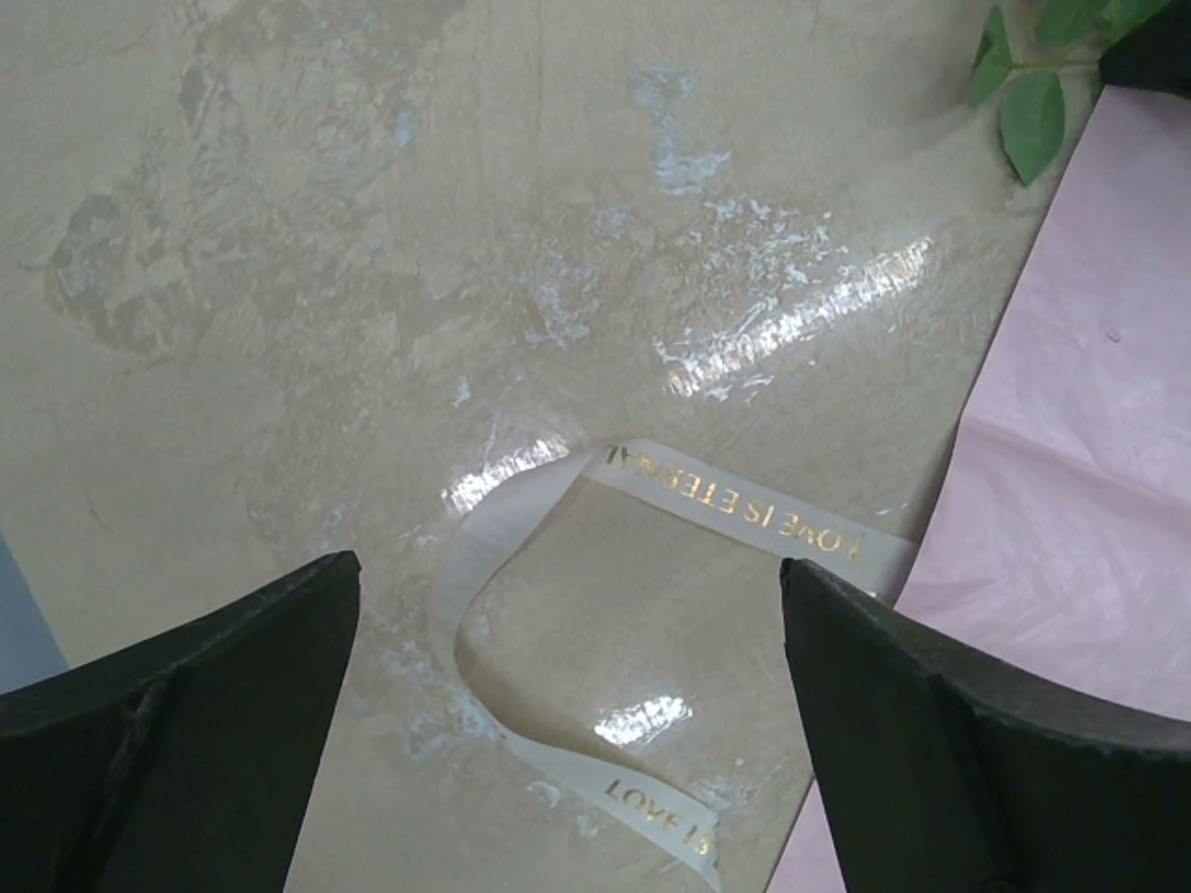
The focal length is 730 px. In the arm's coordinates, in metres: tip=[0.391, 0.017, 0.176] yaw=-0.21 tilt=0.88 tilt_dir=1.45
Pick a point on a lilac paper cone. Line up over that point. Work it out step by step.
Lilac paper cone: pixel (1052, 566)
Spot straight below the gripper: (621, 524)
Error right in the image ≈ 0.178 m
Error up in the image ≈ -0.016 m
Image right, in the arm's axes = (cos(yaw), sin(yaw)) = (cos(-0.21), sin(-0.21)) = (0.978, -0.208)
Image up, in the arm's axes = (-sin(yaw), cos(yaw)) = (0.208, 0.978)
Move = error right · image right + error up · image up = 0.178 · (0.978, -0.208) + (-0.016) · (0.208, 0.978) = (0.171, -0.053) m
Target = tip + move = (0.391, 0.017) + (0.171, -0.053) = (0.562, -0.036) m
Length of the move = √(0.171² + (-0.053)²) = 0.179 m
Lined up before moving (within 0.02 m)? 0.179 ≥ 0.02, so no
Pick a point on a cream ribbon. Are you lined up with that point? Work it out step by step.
Cream ribbon: pixel (771, 521)
Spot straight below the gripper: (621, 524)
Error right in the image ≈ 0.063 m
Error up in the image ≈ 0.002 m
Image right, in the arm's axes = (cos(yaw), sin(yaw)) = (cos(-0.21), sin(-0.21)) = (0.978, -0.208)
Image up, in the arm's axes = (-sin(yaw), cos(yaw)) = (0.208, 0.978)
Move = error right · image right + error up · image up = 0.063 · (0.978, -0.208) + 0.002 · (0.208, 0.978) = (0.062, -0.011) m
Target = tip + move = (0.391, 0.017) + (0.062, -0.011) = (0.453, 0.006) m
Length of the move = √(0.062² + (-0.011)²) = 0.063 m
Lined up (within 0.02 m)? 0.063 ≥ 0.02, so no
